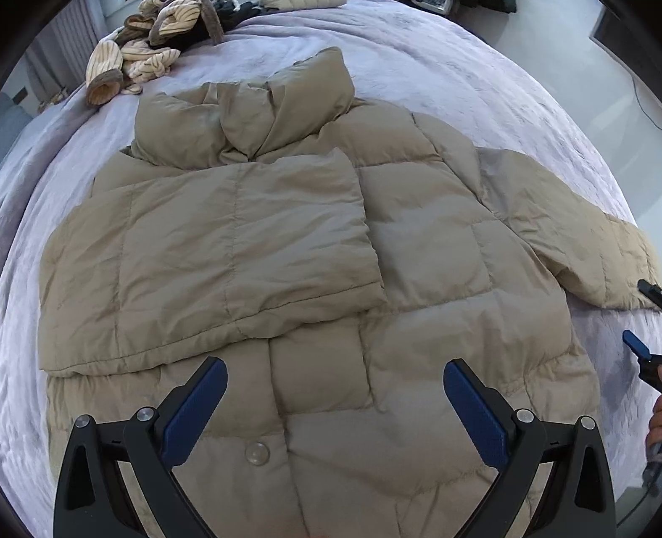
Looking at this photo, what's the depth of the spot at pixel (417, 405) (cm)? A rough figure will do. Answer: approx. 13 cm
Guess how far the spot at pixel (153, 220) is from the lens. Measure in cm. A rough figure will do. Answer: approx. 17 cm
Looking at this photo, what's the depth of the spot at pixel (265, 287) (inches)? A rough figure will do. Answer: approx. 6 in
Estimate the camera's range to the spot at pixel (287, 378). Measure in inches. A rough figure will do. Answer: approx. 5 in
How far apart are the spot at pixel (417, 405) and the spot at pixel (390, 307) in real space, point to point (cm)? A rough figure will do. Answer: approx. 6 cm
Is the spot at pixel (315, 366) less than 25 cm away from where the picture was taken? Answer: yep
